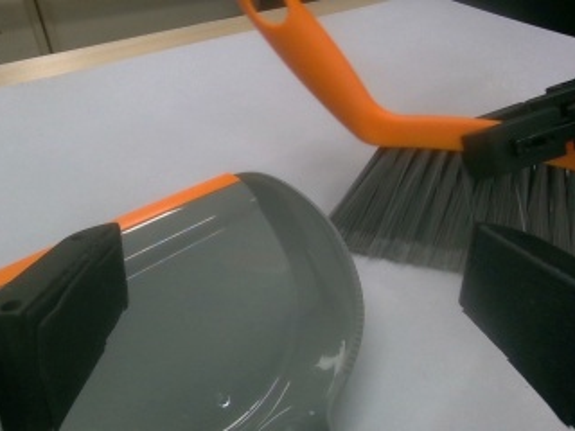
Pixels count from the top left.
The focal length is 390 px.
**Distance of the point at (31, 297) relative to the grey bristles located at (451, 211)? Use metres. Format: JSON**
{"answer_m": 0.206}

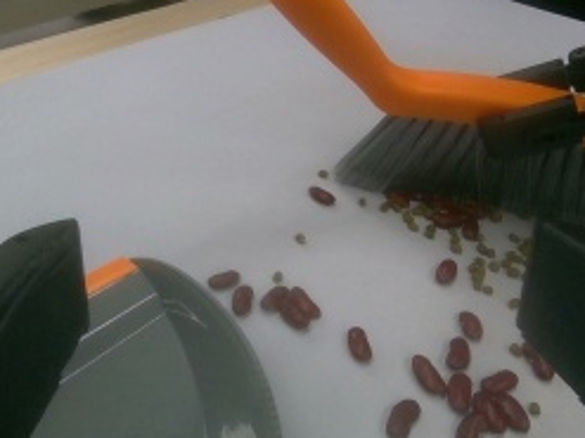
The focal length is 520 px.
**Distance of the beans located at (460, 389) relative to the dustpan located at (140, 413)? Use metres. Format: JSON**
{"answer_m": 0.121}

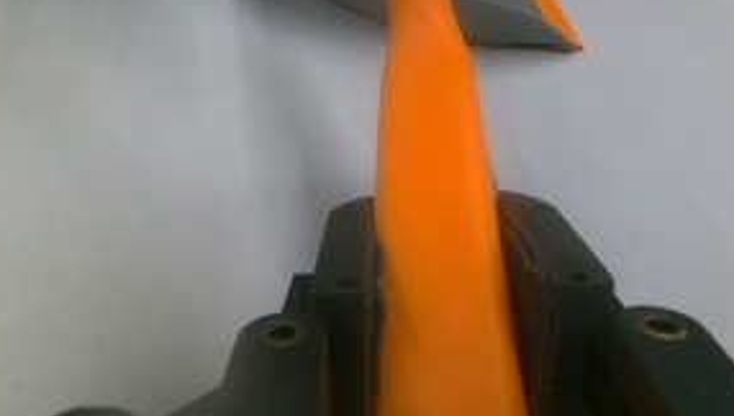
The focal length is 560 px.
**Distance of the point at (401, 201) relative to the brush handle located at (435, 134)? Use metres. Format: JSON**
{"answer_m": 0.014}

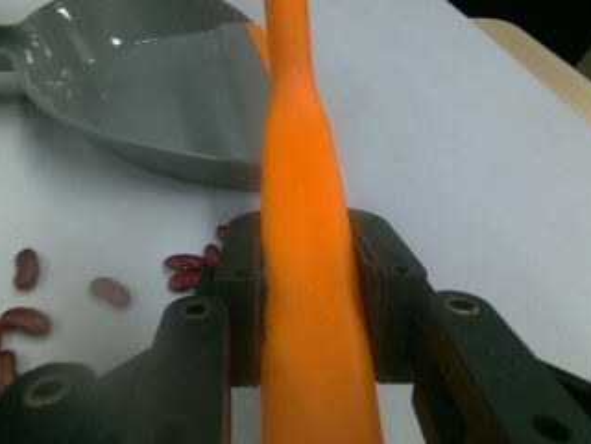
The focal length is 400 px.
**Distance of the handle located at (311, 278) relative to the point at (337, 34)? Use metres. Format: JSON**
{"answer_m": 0.296}

